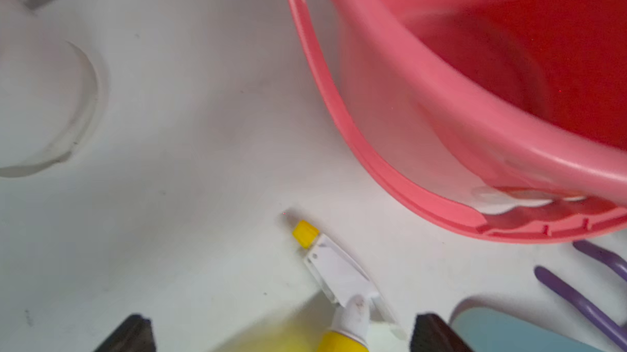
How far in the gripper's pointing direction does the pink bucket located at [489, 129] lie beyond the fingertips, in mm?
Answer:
Something like 17 mm.
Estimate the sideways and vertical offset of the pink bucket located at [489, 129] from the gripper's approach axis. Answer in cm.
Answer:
You'd move 5.3 cm to the right and 4.9 cm up.
